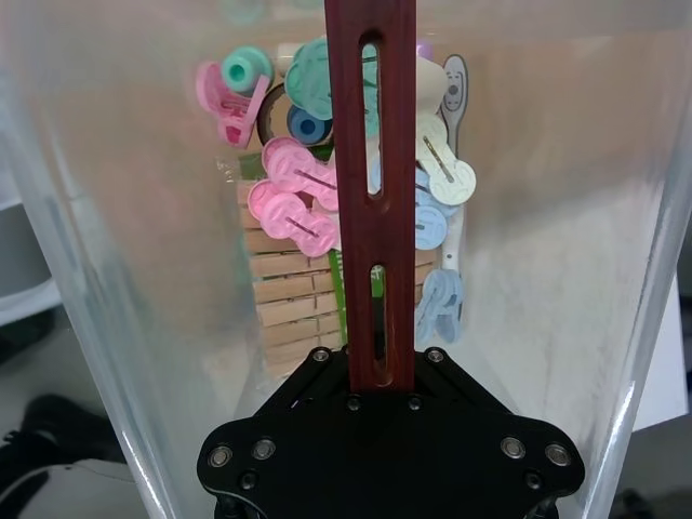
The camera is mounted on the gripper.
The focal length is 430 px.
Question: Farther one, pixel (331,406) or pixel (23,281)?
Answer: pixel (23,281)

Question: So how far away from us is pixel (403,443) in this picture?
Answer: 110 mm

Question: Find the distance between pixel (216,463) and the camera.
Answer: 107 mm

